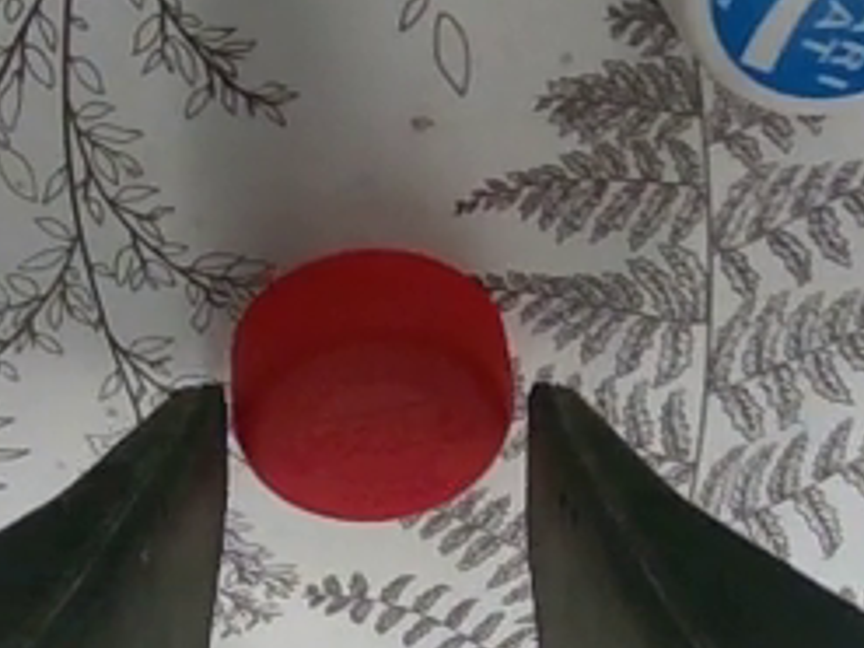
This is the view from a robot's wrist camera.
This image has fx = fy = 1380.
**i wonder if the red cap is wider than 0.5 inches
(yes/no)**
yes

